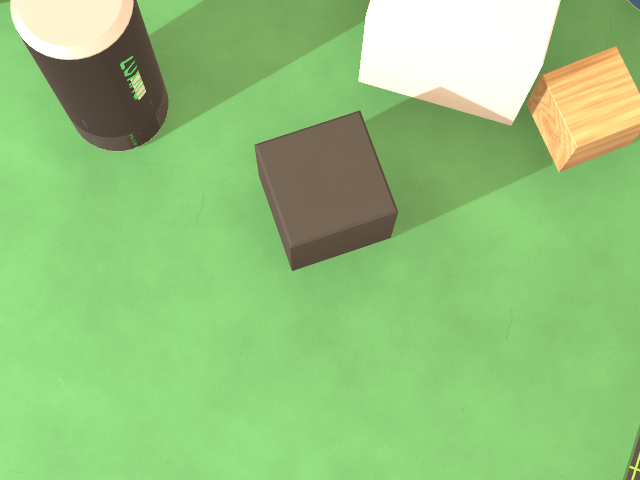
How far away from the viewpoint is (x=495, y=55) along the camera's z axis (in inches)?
21.07

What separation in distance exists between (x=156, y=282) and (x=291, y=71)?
0.450 feet

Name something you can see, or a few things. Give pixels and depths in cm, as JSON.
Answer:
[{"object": "block", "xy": [586, 108], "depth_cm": 57.1}]

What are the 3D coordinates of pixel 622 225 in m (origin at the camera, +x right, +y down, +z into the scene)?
(0.161, -0.008, 0.601)

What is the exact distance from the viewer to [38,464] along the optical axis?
0.568 m

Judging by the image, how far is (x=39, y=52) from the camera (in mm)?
483

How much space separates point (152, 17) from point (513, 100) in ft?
0.671

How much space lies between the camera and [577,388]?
1.902 ft

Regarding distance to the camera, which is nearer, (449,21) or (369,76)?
(449,21)

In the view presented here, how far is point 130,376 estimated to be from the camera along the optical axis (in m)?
0.579

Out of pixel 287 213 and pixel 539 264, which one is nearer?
pixel 287 213

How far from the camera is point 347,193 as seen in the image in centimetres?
54.6

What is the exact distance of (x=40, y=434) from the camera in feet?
1.876

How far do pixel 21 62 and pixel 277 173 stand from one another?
17.2 centimetres

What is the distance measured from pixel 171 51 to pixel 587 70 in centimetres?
22.3

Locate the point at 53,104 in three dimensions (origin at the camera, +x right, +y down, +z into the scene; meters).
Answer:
(-0.145, -0.074, 0.614)

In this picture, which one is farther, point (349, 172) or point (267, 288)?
point (267, 288)

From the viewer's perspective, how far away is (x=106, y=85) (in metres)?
0.516
